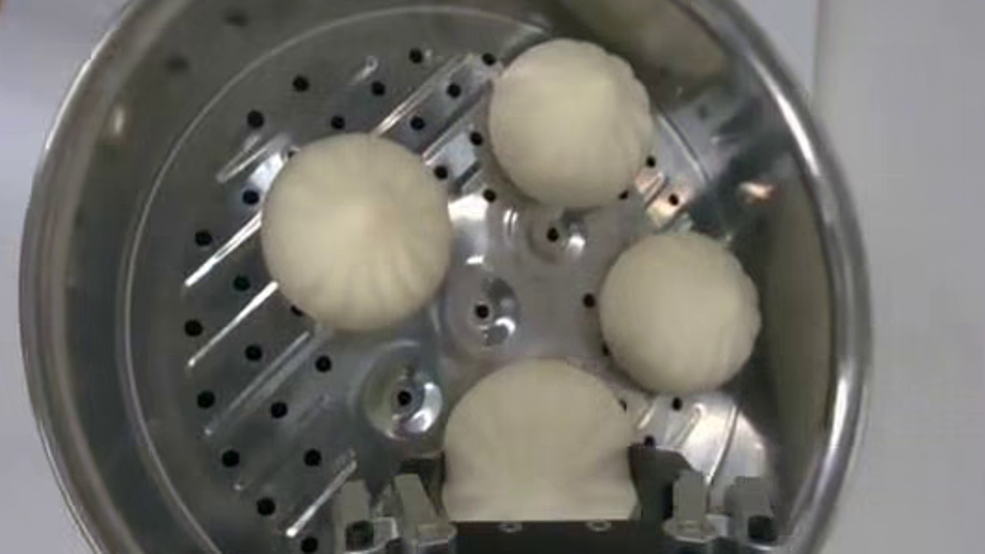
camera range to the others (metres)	0.212
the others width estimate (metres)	0.071
